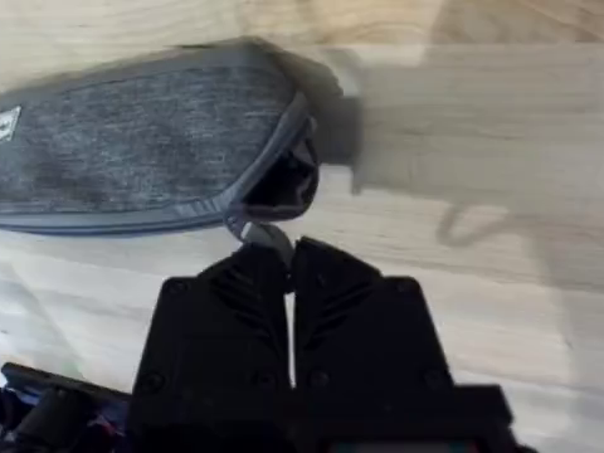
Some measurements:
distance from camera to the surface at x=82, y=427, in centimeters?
52.9

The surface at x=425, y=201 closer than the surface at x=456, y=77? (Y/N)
N.

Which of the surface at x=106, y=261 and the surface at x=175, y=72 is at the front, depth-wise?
surface at x=175, y=72

